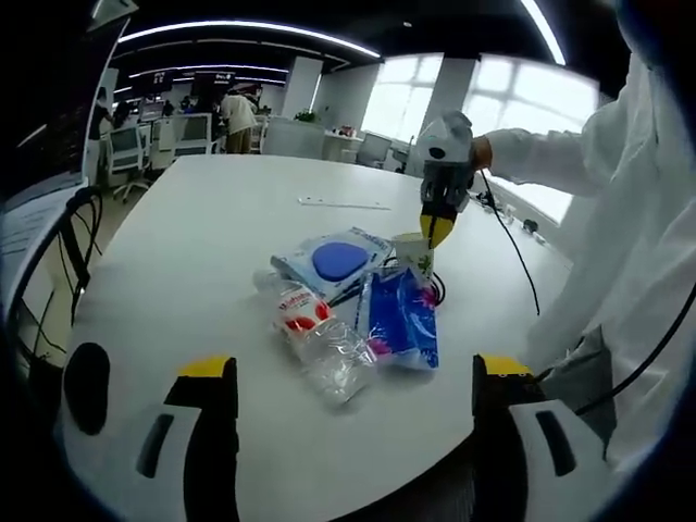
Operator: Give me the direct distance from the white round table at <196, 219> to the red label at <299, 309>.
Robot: Estimated: 34.2 centimetres.
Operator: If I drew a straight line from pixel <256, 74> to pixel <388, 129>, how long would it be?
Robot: I get 392.1 centimetres.
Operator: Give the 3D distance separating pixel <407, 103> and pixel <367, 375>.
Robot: It comes to 418.1 centimetres.
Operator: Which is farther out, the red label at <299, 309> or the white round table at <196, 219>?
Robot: The white round table lies farther out.
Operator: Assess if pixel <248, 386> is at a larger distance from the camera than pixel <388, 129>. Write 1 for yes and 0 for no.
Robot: 0
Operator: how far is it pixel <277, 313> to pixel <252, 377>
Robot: Approximately 7.2 centimetres.
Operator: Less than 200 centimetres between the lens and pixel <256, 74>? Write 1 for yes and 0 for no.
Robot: 0
